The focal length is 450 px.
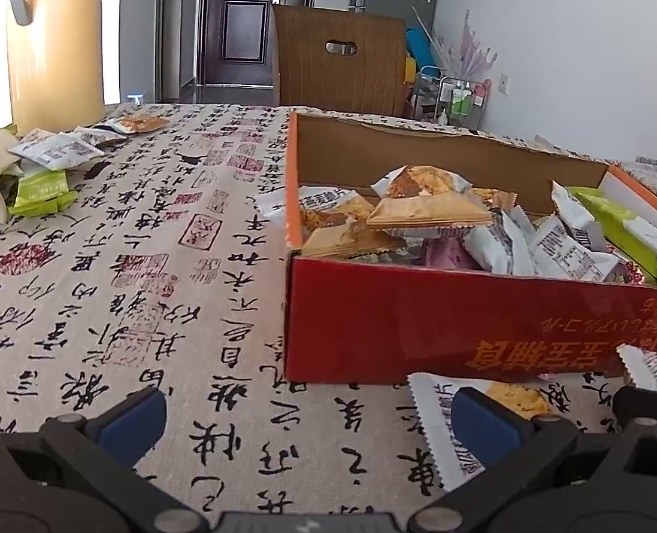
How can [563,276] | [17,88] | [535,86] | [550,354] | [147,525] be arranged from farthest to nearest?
[535,86] > [17,88] > [563,276] > [550,354] > [147,525]

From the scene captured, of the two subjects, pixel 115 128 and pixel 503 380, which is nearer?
pixel 503 380

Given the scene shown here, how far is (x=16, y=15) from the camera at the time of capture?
37.4cm

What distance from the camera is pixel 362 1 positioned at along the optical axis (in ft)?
8.630

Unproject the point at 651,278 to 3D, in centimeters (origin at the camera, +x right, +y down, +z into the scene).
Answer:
(21.3, 0.6, 23.9)

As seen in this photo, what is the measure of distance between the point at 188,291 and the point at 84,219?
133 mm

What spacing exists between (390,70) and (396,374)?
3.801 feet

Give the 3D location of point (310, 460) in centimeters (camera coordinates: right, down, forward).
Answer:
(-0.7, 7.9, 17.0)

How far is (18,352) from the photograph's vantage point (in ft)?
0.623

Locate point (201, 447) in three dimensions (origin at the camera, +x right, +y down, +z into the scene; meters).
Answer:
(-0.052, 0.074, 0.167)

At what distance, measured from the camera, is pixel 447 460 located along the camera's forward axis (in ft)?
0.512

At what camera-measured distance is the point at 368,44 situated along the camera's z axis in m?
1.140

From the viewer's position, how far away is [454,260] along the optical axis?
0.222 metres

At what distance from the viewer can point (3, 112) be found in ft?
7.393

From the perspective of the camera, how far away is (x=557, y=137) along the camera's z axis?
1.433 meters

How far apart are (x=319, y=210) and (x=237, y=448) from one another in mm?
138

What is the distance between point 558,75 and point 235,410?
1686 millimetres

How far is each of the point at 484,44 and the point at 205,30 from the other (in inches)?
126.31

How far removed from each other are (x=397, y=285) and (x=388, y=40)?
1185mm

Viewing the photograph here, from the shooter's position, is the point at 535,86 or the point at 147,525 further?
the point at 535,86

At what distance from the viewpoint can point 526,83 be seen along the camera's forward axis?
163.0cm

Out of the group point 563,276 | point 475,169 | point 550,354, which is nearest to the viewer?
point 550,354

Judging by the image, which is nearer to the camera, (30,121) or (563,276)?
(563,276)
